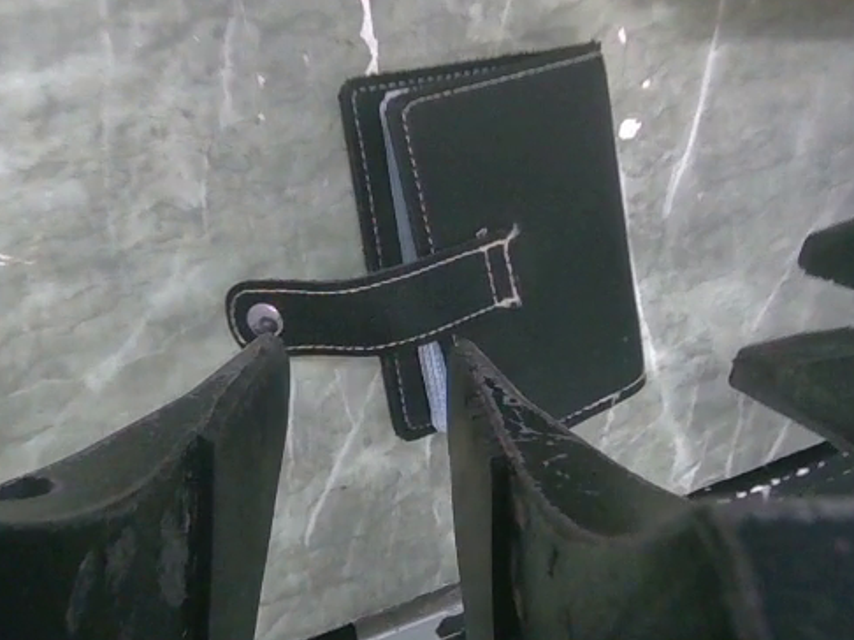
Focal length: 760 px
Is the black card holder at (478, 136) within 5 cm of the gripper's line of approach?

Yep.

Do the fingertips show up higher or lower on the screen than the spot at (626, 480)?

The fingertips are higher in the photo.

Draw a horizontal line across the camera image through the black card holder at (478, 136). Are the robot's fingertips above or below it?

The robot's fingertips appear below the black card holder at (478, 136) in the camera image.

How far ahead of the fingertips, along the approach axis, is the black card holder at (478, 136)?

The black card holder at (478, 136) is 2.9 in ahead.

